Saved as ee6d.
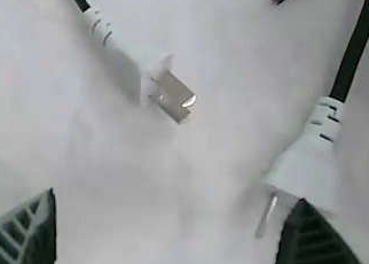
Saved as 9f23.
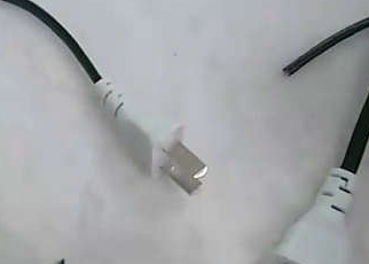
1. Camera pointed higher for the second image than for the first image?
yes
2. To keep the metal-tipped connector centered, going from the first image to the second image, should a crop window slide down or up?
down
